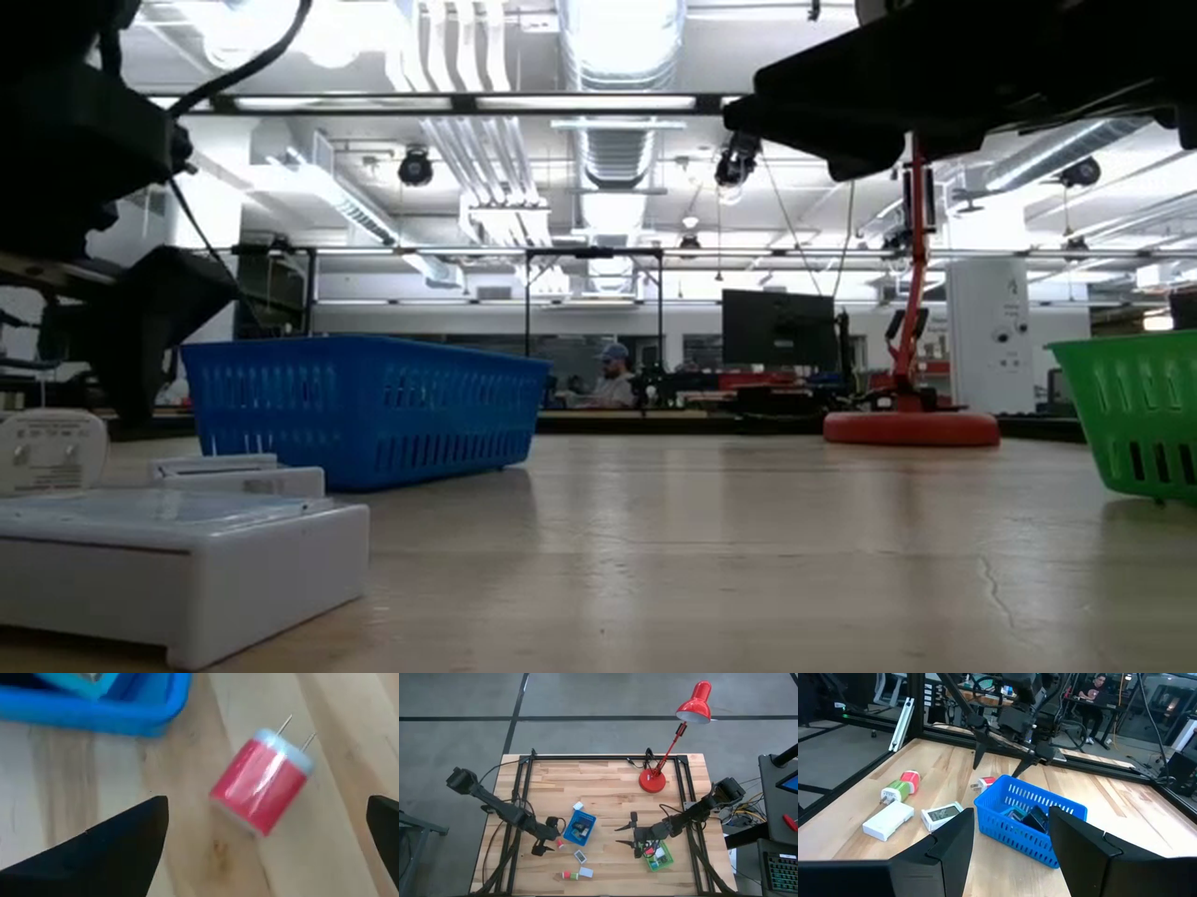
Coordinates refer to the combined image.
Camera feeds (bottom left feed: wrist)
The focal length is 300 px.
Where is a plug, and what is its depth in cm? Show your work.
Location: (262, 783)
Endpoints: (234, 818), (289, 743)
Size in pixels = sqrt((289 - 234)**2 + (818 - 743)**2) = 93 px
Actual size ~ 3.5 cm
Depth = focal length * actual size / size in pixels = 300 * 3.5 / 93 = 11.3 cm
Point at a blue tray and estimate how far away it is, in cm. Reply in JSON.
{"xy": [83, 714], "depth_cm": 8.4}
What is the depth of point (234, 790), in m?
0.111
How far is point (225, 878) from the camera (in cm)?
12.9
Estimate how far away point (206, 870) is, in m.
0.128
